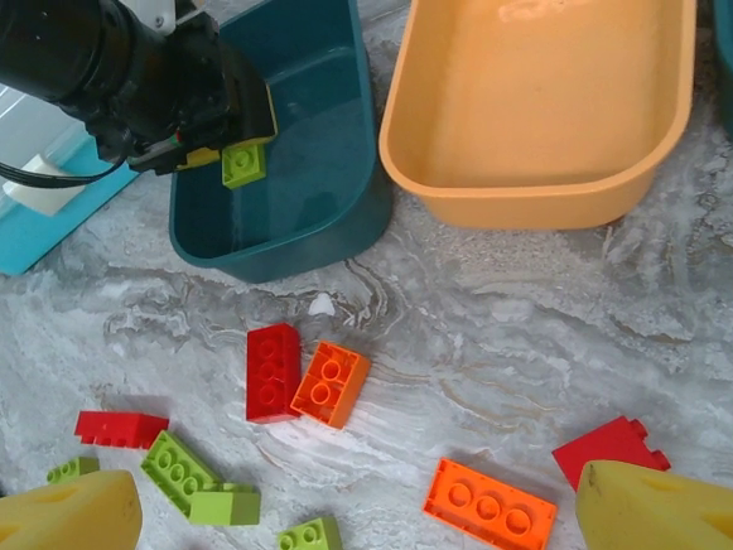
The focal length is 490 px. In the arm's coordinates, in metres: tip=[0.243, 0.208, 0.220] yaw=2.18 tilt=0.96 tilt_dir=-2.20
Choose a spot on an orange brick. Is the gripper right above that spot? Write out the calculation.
Orange brick: pixel (497, 514)
Going straight down, the gripper lands at: (516, 514)
Error right in the picture ≈ -0.009 m
Error up in the picture ≈ 0.000 m
Picture right, in the arm's axes = (cos(yaw), sin(yaw)) = (cos(2.18), sin(2.18)) = (-0.572, 0.820)
Picture up, in the arm's axes = (-sin(yaw), cos(yaw)) = (-0.820, -0.572)
Move = error right * picture right + error up * picture up = -0.009 * (-0.572, 0.820) + 0.000 * (-0.820, -0.572) = (0.005, -0.007) m
Target = tip + move = (0.243, 0.208) + (0.005, -0.007) = (0.248, 0.201) m
Distance to move = sqrt(0.005^2 + (-0.007)^2) = 0.009 m
Lined up (within 0.02 m)? 0.009 < 0.02, so yes
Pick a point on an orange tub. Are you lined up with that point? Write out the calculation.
Orange tub: pixel (536, 112)
Going straight down, the gripper lands at: (516, 514)
Error right in the picture ≈ 0.052 m
Error up in the picture ≈ 0.255 m
Picture right, in the arm's axes = (cos(yaw), sin(yaw)) = (cos(2.18), sin(2.18)) = (-0.572, 0.820)
Picture up, in the arm's axes = (-sin(yaw), cos(yaw)) = (-0.820, -0.572)
Move = error right * picture right + error up * picture up = 0.052 * (-0.572, 0.820) + 0.255 * (-0.820, -0.572) = (-0.239, -0.103) m
Target = tip + move = (0.243, 0.208) + (-0.239, -0.103) = (0.004, 0.105) m
Distance to move = sqrt((-0.239)^2 + (-0.103)^2) = 0.260 m
Lined up (within 0.02 m)? 0.260 >= 0.02, so no
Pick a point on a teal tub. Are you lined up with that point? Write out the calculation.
Teal tub: pixel (321, 207)
Going straight down, the gripper lands at: (516, 514)
Error right in the picture ≈ -0.116 m
Error up in the picture ≈ 0.227 m
Picture right, in the arm's axes = (cos(yaw), sin(yaw)) = (cos(2.18), sin(2.18)) = (-0.572, 0.820)
Picture up, in the arm's axes = (-sin(yaw), cos(yaw)) = (-0.820, -0.572)
Move = error right * picture right + error up * picture up = -0.116 * (-0.572, 0.820) + 0.227 * (-0.820, -0.572) = (-0.120, -0.225) m
Target = tip + move = (0.243, 0.208) + (-0.120, -0.225) = (0.123, -0.017) m
Distance to move = sqrt((-0.120)^2 + (-0.225)^2) = 0.255 m
Lined up (within 0.02 m)? 0.255 >= 0.02, so no
